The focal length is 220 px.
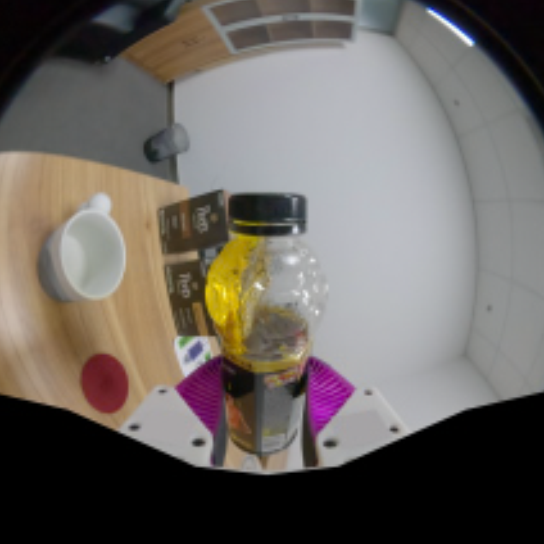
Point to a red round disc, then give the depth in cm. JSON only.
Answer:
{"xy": [106, 378], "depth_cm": 21.4}

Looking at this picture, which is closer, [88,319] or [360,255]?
[88,319]

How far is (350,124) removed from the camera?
4.440 feet

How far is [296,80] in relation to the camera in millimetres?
1322

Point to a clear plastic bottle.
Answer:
[263, 298]

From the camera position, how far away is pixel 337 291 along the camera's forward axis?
1600 mm

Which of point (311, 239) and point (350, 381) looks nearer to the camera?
point (311, 239)

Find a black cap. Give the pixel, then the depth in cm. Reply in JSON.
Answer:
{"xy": [265, 214], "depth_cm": 8.9}

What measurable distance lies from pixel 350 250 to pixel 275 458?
4.731ft

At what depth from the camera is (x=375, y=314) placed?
62.69 inches

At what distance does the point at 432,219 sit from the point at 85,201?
195.6cm

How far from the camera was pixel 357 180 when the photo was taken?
143.7cm

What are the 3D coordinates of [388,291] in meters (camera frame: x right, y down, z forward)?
(0.894, 0.148, 1.549)

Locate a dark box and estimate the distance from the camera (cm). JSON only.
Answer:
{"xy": [196, 229], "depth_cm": 38.9}

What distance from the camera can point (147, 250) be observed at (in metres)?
0.364

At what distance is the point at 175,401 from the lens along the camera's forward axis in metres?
0.082

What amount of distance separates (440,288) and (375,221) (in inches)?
32.79

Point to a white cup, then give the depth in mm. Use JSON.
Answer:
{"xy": [85, 250], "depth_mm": 197}

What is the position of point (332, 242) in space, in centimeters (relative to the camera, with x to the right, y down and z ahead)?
(42.8, -20.9, 154.4)

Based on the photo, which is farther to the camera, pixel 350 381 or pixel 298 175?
pixel 350 381

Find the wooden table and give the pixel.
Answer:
[19,216]

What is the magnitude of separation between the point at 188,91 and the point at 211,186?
1.078 metres

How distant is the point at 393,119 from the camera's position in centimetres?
127.7
